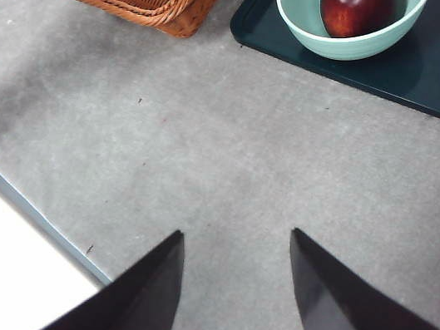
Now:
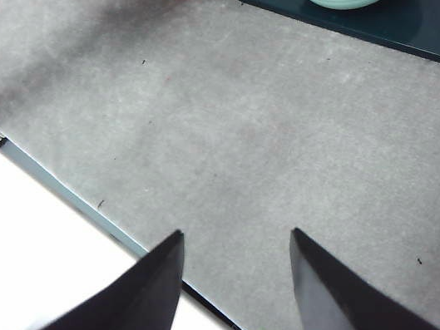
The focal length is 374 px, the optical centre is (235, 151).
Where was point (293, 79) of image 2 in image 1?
[291, 127]
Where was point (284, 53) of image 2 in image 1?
[283, 100]
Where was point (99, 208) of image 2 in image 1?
[88, 253]
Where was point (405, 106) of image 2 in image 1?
[405, 163]
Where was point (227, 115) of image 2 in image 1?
[223, 161]
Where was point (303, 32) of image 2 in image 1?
[302, 79]
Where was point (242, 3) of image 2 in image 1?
[241, 46]
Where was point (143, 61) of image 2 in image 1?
[140, 100]
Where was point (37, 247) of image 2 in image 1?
[22, 292]
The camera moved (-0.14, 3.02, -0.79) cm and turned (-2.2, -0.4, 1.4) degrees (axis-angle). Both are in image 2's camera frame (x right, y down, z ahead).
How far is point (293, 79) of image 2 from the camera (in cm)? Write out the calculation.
In image 1: (291, 127)
Lens distortion: small
Without the rotation = (291, 127) rotated by (2.2, 0.4, -1.4) degrees = (293, 111)
Disparity in y = 111 - 79 = 32 px
Pixels from centre = 111 - 151 = -40 px
Depth = (focal length * move down - pixels from centre * move ahead) / disparity = (374 * 3.02 - (-40) * (-0.79)) / 32 = (1129.48 - 31.6) / 32 = 1097.88 / 32 = 34.3 cm
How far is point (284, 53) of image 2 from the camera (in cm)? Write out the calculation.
In image 1: (283, 100)
Lens distortion: small
Without the rotation = (283, 100) rotated by (2.2, 0.4, -1.4) degrees = (285, 84)
Disparity in y = 84 - 53 = 31 px
Pixels from centre = 84 - 151 = -67 px
Depth = (focal length * move down - pixels from centre * move ahead) / disparity = (374 * 3.02 - (-67) * (-0.79)) / 31 = (1129.48 - 52.93) / 31 = 1076.55 / 31 = 34.7 cm
